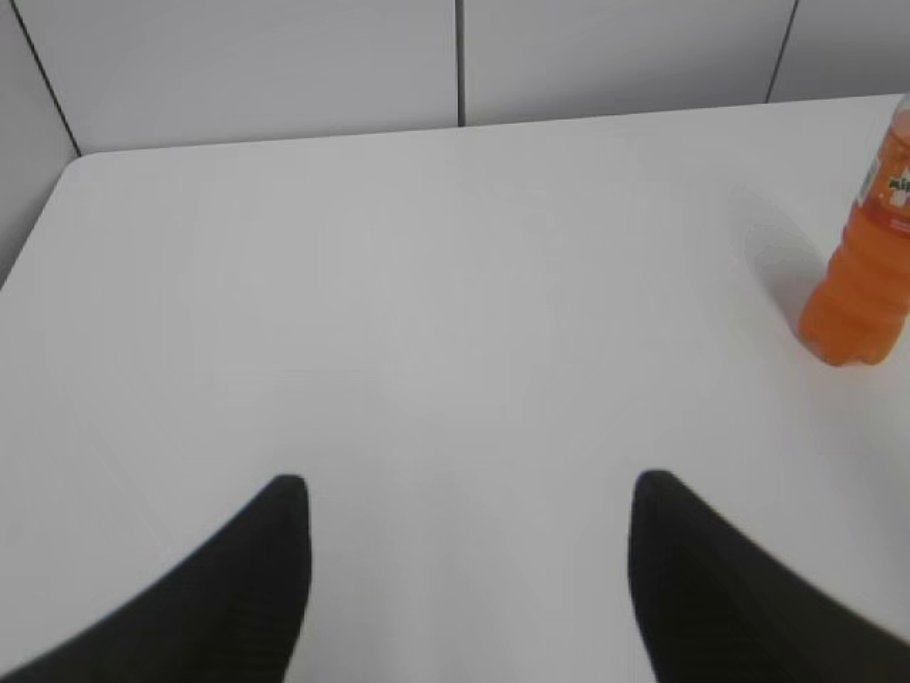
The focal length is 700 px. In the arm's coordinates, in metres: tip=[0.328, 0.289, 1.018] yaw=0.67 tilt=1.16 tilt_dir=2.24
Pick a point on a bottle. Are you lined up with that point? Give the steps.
Bottle: pixel (860, 272)
Spot straight below the gripper: below the image
Gap right in the image: about 0.243 m
Gap up in the image: about 0.268 m
Image right, in the arm's axes = (cos(yaw), sin(yaw)) = (cos(0.67), sin(0.67)) = (0.784, 0.621)
Image up, in the arm's axes = (-sin(yaw), cos(yaw)) = (-0.621, 0.784)
Move = gap right * image right + gap up * image up = 0.243 * (0.784, 0.621) + 0.268 * (-0.621, 0.784) = (0.024, 0.361) m
Goal = tip + move = (0.328, 0.289) + (0.024, 0.361) = (0.352, 0.650) m
Distance to move = sqrt(0.024^2 + 0.361^2) = 0.362 m
Lined up (within 0.02 m)? 0.362 >= 0.02, so no
